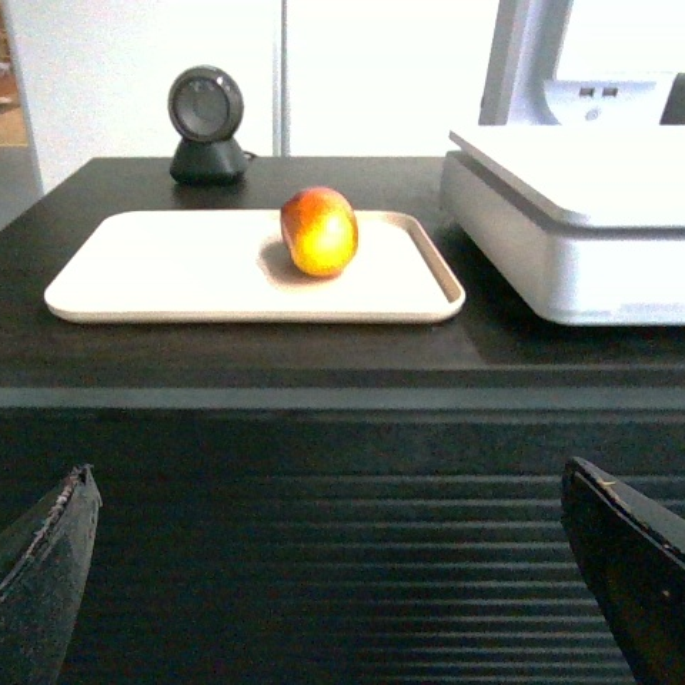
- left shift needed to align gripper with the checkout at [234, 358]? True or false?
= true
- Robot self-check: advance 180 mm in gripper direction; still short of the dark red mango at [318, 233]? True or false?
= true
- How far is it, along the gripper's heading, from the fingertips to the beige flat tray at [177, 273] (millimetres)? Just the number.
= 373
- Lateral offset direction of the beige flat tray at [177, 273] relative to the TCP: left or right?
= left
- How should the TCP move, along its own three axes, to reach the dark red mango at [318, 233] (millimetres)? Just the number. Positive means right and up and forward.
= 27, -73, 351
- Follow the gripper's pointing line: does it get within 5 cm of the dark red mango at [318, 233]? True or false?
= false
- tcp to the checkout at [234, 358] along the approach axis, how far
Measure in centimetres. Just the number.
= 23.8
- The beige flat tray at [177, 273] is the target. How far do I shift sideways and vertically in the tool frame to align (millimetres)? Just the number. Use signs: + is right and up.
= -87, -115
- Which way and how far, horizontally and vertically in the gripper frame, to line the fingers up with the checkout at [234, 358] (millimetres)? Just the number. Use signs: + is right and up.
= -33, -118
